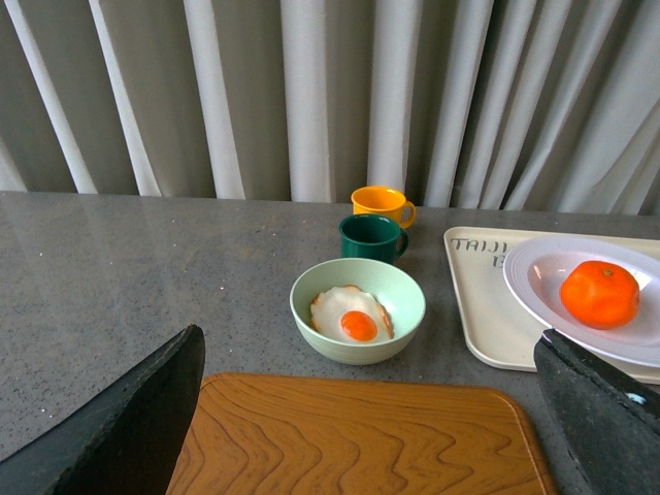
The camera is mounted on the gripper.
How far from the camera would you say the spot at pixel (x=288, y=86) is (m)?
0.597
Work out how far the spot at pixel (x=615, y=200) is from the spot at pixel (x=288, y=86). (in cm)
54.2
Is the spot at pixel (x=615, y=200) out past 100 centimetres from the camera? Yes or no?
no
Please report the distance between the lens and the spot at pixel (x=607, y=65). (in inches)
22.1
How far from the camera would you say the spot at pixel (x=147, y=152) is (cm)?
64.1
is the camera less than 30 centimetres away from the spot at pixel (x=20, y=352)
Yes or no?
no
